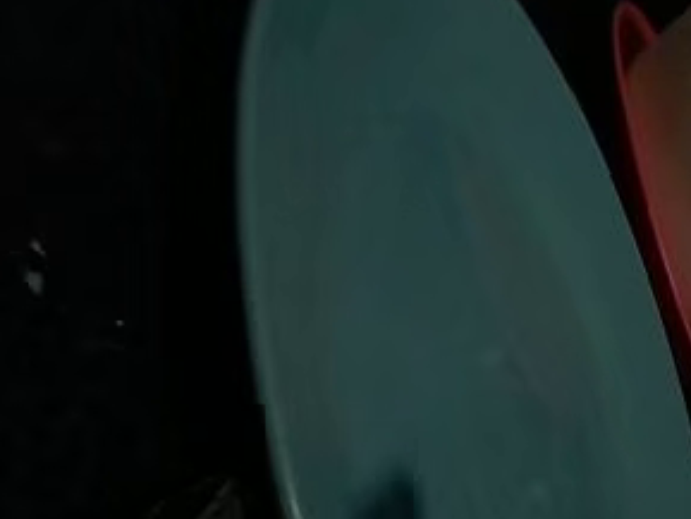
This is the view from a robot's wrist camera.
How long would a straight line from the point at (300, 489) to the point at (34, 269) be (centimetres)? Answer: 4.1 centimetres.
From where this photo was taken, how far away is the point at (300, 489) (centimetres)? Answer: 10.2 centimetres.
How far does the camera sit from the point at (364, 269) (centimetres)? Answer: 17.4 centimetres.
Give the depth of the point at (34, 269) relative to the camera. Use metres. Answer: 0.115 metres.
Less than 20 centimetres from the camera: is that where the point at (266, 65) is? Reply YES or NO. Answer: YES.
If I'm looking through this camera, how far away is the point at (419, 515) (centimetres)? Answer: 15.9 centimetres.
